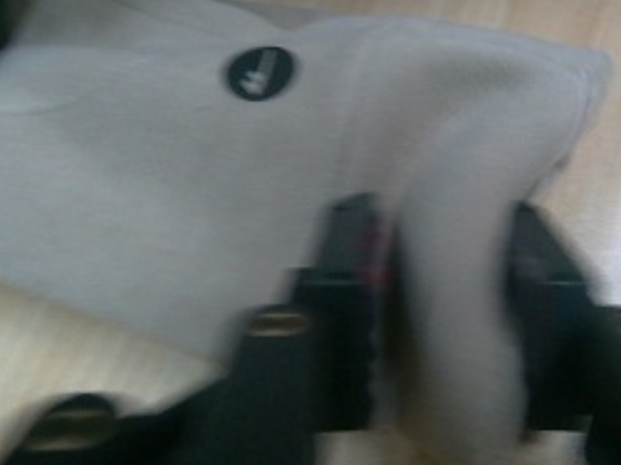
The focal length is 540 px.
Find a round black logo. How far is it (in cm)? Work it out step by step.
Pixel: (261, 72)
Opposite edges: (226, 74), (293, 74)
Apparent span = 293 - 226 = 67 px
Actual span ≈ 1.8 cm
Depth = focal length * actual span / apparent span = 540 * 1.8 / 67 = 14.5 cm
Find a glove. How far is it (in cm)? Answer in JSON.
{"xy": [115, 166], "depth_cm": 12.7}
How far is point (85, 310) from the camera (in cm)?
10.8
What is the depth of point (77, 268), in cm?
11.5
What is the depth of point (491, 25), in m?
0.14
